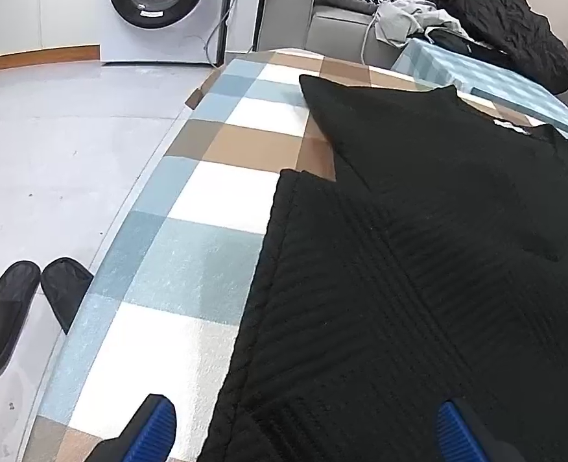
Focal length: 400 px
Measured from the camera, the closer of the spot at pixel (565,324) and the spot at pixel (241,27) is the spot at pixel (565,324).
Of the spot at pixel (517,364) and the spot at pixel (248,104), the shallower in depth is the spot at pixel (517,364).
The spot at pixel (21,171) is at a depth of 132.8 cm.
